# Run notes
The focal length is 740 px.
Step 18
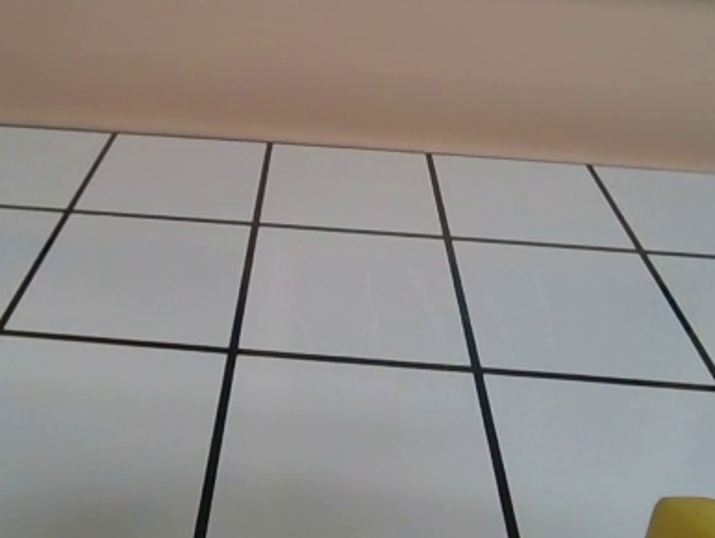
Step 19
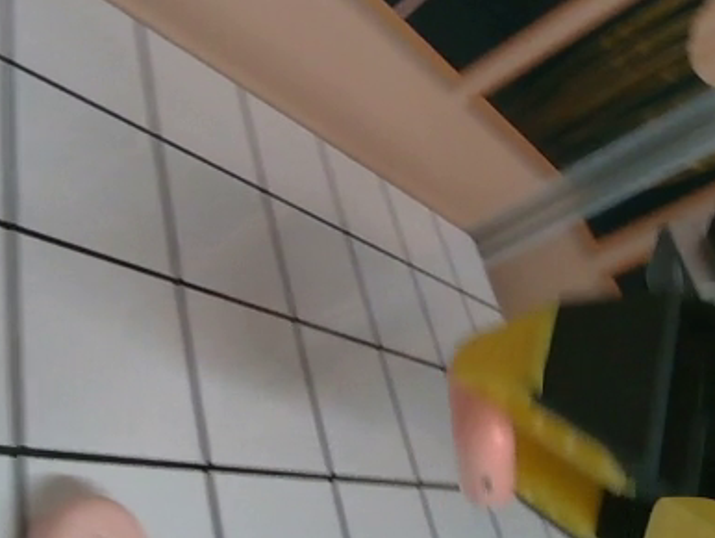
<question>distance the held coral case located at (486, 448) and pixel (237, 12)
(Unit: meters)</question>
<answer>0.397</answer>
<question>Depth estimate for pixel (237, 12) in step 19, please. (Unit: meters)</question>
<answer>0.529</answer>
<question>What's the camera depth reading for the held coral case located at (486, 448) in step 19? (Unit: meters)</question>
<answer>0.247</answer>
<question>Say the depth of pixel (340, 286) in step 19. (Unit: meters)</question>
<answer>0.535</answer>
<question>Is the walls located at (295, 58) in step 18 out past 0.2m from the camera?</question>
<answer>Yes.</answer>
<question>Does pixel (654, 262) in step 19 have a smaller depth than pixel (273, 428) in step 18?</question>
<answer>No.</answer>
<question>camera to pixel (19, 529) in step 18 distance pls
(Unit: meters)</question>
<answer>0.219</answer>
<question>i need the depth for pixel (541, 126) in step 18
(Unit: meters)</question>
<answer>0.499</answer>
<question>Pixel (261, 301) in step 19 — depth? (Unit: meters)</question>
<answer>0.441</answer>
